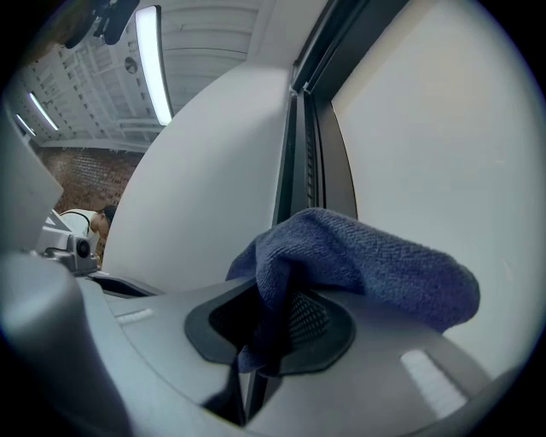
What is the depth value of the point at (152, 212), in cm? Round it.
17

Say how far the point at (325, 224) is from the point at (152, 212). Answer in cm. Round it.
25

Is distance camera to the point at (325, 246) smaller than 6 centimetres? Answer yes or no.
no

